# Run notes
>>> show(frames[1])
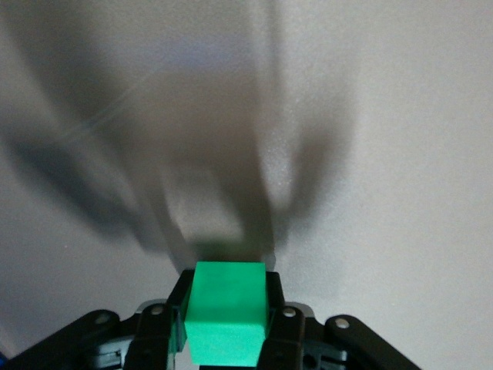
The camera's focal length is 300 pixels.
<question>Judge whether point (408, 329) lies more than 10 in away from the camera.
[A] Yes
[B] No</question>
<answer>B</answer>
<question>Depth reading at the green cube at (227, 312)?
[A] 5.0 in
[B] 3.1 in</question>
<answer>A</answer>
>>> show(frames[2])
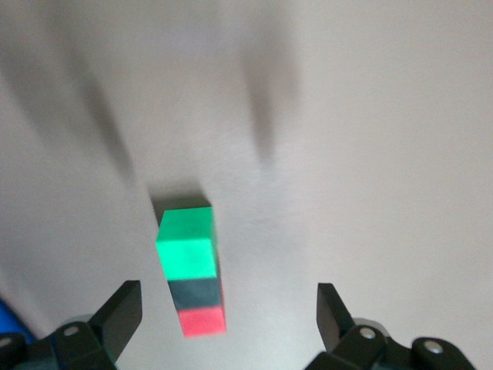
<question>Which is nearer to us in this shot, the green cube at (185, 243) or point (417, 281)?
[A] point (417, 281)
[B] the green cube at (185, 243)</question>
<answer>B</answer>
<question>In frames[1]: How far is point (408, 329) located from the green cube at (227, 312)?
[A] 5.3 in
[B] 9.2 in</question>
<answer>A</answer>
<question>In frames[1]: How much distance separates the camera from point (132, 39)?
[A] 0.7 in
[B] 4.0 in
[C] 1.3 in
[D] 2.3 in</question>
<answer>B</answer>
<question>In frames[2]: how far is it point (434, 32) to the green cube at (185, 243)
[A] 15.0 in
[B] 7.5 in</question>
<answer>B</answer>
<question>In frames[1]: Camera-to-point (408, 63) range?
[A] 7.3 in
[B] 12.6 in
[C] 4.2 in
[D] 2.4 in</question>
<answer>C</answer>
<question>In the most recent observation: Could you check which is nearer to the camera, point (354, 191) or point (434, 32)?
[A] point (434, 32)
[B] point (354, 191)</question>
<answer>A</answer>
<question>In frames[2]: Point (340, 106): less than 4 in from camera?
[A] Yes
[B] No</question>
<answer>B</answer>
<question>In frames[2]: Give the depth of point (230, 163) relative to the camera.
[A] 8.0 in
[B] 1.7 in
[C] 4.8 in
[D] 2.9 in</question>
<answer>A</answer>
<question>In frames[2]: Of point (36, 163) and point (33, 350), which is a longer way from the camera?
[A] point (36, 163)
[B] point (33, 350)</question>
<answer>A</answer>
